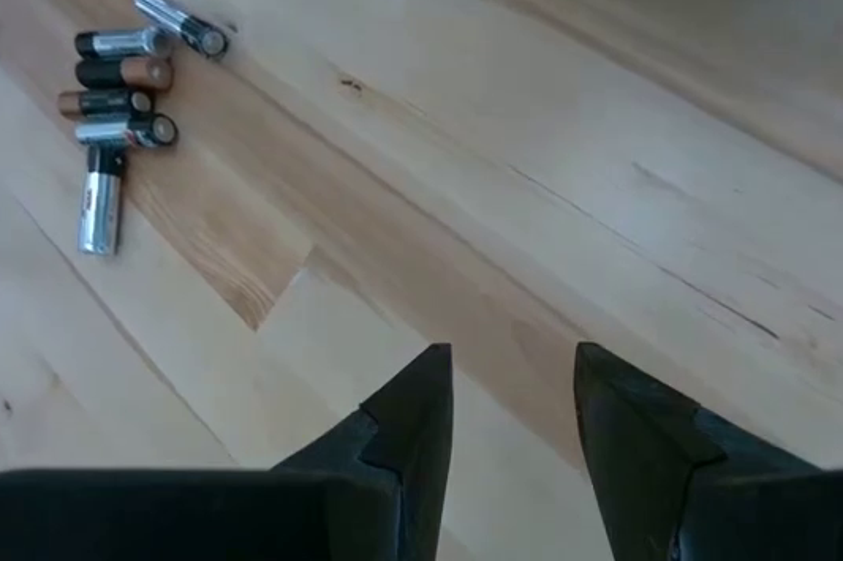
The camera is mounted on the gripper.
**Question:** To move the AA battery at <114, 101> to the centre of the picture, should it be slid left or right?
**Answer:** Right

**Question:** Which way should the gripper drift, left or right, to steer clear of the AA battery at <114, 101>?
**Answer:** Right

